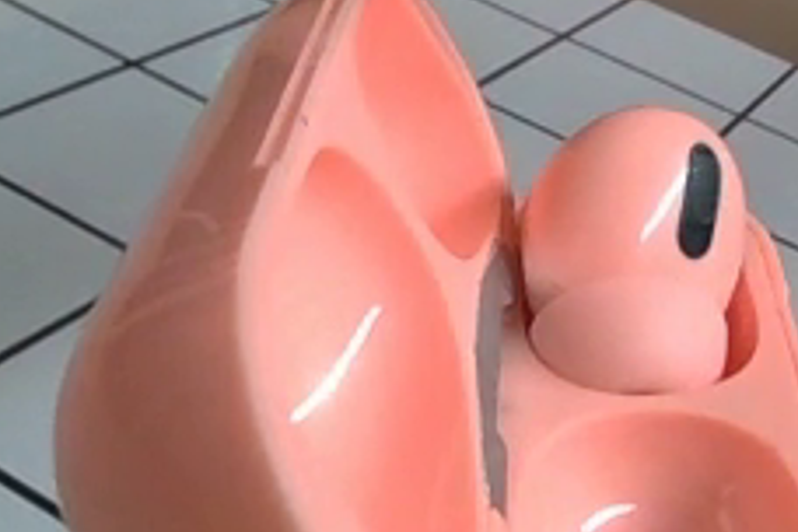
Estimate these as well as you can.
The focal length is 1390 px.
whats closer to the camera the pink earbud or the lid the lid
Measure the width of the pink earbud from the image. 14 mm
